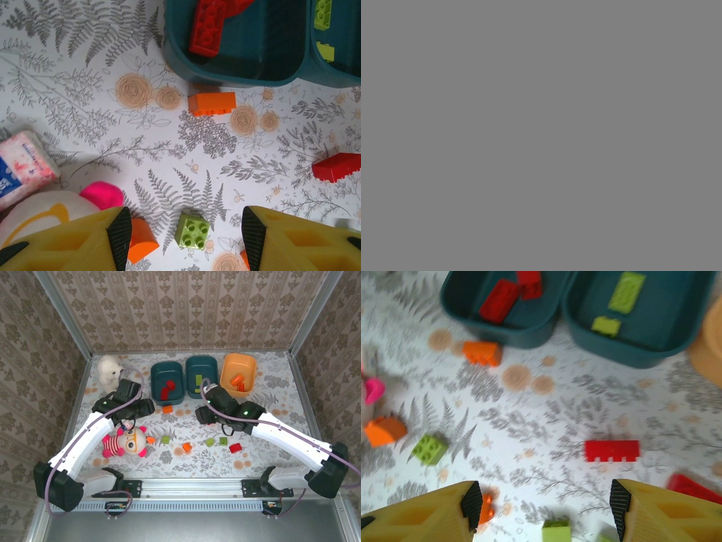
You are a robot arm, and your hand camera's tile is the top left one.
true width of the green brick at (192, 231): 3.7 cm
